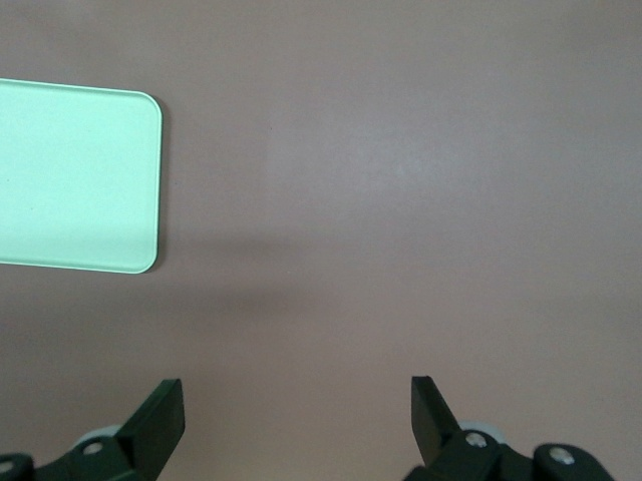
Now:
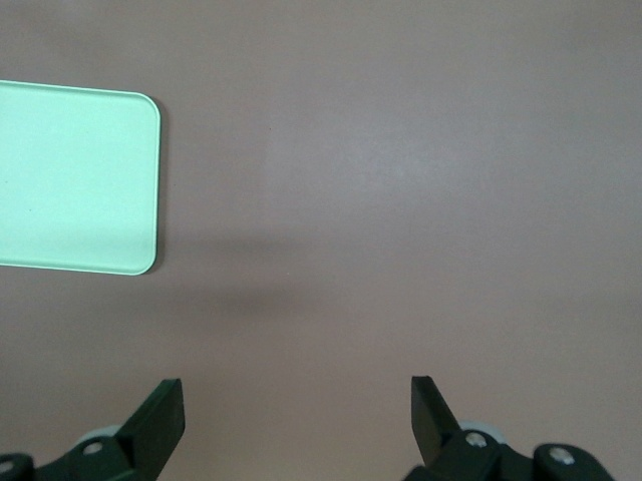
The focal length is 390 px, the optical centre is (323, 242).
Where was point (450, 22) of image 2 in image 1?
[451, 22]
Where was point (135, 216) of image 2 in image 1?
[136, 215]
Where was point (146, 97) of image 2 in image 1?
[148, 96]
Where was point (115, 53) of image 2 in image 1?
[117, 52]
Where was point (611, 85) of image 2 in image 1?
[611, 86]
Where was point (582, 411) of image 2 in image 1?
[582, 411]
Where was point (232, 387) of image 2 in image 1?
[232, 386]
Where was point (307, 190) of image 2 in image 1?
[308, 190]
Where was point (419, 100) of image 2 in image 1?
[420, 100]
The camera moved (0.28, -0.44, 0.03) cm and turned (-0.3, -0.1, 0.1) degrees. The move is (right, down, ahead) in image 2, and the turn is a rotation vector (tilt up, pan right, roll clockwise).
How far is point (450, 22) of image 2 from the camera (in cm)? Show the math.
Same point in image 1: (451, 22)
Lens distortion: small
Corrected for the turn = (451, 22) rotated by (0.3, 0.1, -0.1) degrees = (452, 19)
Disparity in y = 19 - 22 = -3 px, too small to triangulate
Depth ≈ 55.0 cm
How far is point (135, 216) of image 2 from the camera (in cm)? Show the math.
Same point in image 1: (136, 215)
Lens distortion: small
Corrected for the turn = (136, 215) rotated by (0.3, 0.1, -0.1) degrees = (137, 213)
Disparity in y = 213 - 216 = -3 px, too small to triangulate
Depth ≈ 57.5 cm
